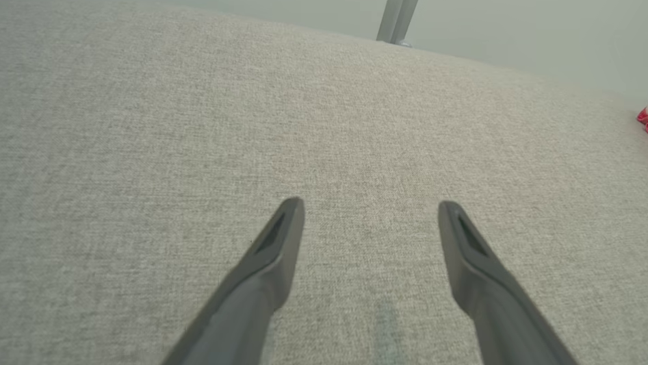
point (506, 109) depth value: 26.3 cm.
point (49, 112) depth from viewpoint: 16.7 cm.
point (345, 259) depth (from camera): 13.9 cm.
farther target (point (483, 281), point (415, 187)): Point (415, 187).
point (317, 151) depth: 18.0 cm.
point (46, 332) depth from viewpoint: 10.6 cm.
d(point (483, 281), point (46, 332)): 12.8 cm.
